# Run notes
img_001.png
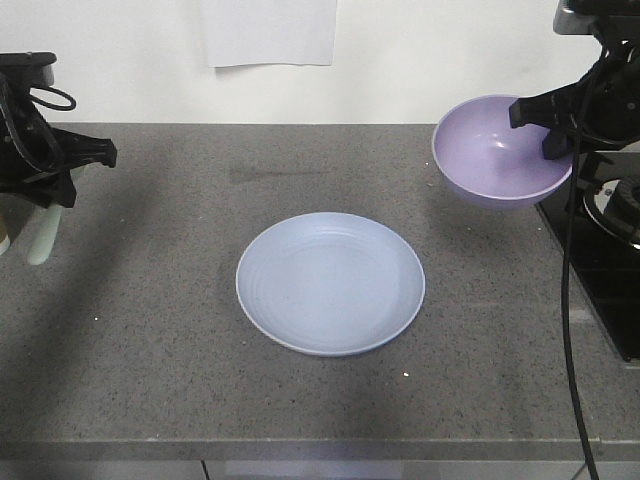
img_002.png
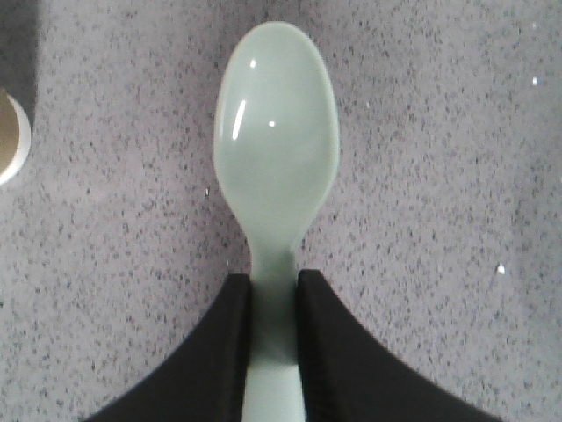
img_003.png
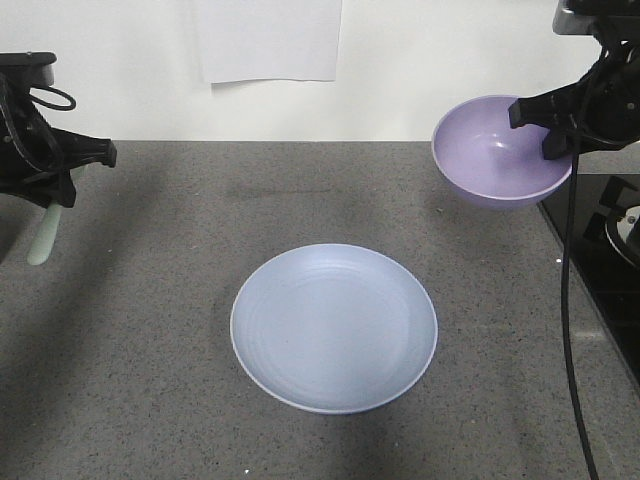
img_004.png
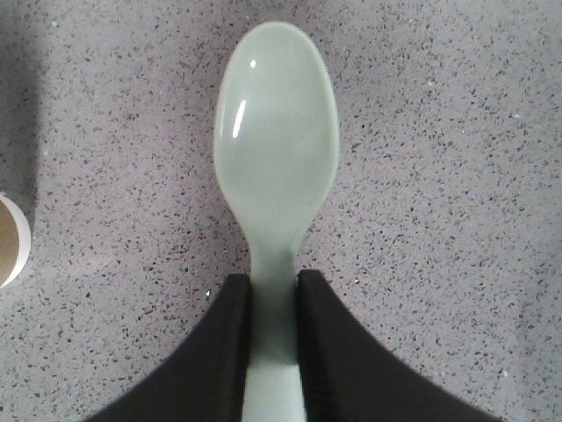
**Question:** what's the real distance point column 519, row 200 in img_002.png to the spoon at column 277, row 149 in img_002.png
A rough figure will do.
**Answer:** About 19 cm apart.

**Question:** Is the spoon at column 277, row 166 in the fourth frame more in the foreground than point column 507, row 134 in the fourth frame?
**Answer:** yes

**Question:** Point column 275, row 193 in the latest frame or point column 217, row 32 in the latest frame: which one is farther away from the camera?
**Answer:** Point column 217, row 32 in the latest frame is the farther one.

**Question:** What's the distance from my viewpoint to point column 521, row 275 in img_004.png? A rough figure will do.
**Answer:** Looks like 25 cm.

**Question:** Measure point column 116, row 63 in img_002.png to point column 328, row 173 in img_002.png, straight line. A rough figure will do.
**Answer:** Roughly 18 cm in a straight line.

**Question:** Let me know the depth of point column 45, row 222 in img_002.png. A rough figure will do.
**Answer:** Somewhere near 25 cm.

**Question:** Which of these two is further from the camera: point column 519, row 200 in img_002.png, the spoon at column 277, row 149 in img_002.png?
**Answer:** Farther: point column 519, row 200 in img_002.png

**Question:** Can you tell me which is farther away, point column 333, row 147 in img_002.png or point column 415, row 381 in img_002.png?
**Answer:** The more distant is point column 333, row 147 in img_002.png.

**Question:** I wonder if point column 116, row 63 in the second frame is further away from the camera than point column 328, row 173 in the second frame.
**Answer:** yes

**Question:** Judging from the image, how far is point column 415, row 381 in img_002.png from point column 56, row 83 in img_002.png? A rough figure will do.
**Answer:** About 25 cm, straight-line.

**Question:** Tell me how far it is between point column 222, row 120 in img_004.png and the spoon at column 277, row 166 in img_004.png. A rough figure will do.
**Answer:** I get 2 cm.

